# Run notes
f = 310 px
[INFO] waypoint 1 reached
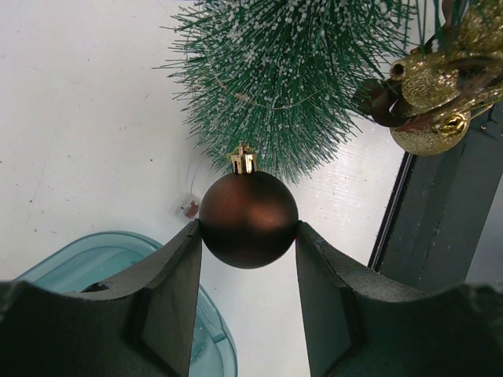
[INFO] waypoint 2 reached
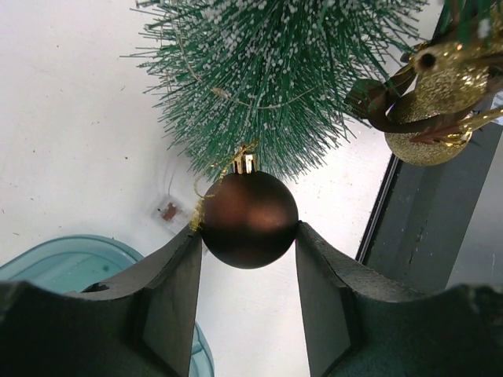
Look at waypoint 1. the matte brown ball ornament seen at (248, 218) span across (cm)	4.5
